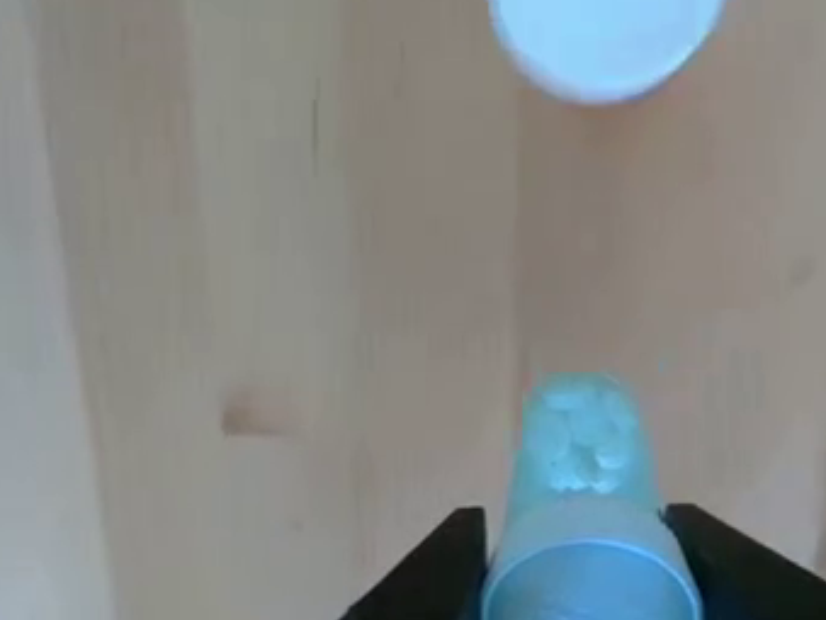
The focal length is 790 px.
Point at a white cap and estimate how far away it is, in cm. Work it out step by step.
Pixel: (596, 40)
Endpoints: (504, 43), (700, 43)
Span in pixels = 700 - 504 = 196 px
Real span ≈ 3.8 cm
Depth = focal length · real span / span in pixels = 790 · 3.8 / 196 = 15.3 cm
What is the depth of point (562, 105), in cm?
21.7
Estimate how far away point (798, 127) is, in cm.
21.2
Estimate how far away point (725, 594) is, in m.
0.08
